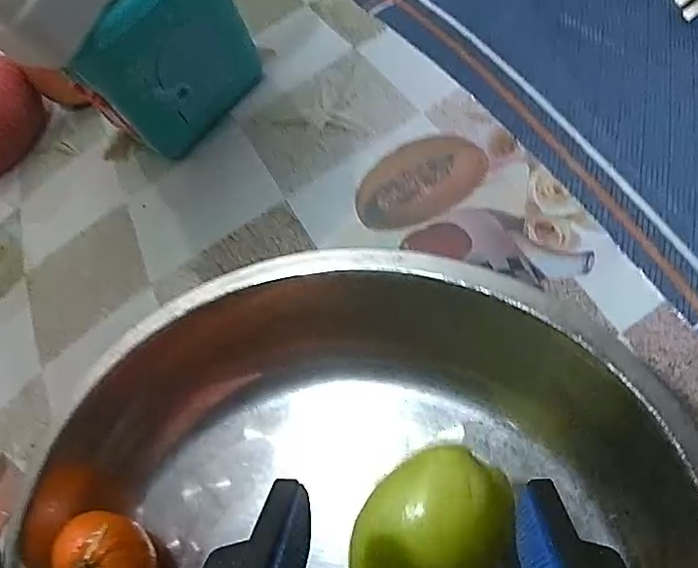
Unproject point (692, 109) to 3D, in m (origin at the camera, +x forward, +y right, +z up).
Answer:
(0.205, 0.136, 0.074)

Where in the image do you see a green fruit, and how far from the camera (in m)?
(432, 536), 0.121 m

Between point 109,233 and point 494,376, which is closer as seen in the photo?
point 494,376

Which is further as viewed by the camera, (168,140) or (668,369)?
(168,140)

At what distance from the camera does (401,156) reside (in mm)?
234

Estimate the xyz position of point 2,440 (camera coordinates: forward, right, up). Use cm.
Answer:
(23.4, -16.1, -6.6)

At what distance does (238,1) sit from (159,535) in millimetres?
301

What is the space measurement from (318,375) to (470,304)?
0.194ft

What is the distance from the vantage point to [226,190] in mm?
256

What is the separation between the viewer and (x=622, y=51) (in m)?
0.230

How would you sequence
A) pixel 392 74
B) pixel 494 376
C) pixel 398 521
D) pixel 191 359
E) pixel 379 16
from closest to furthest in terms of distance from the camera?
1. pixel 398 521
2. pixel 494 376
3. pixel 191 359
4. pixel 392 74
5. pixel 379 16

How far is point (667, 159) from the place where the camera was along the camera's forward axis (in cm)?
19.8

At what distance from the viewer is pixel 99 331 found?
0.241m

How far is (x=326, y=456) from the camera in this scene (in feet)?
0.609

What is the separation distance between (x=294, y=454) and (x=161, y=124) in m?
0.163

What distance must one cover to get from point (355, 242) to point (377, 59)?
0.336 ft

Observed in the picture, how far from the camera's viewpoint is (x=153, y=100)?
24.7 centimetres

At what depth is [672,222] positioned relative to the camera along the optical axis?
186mm
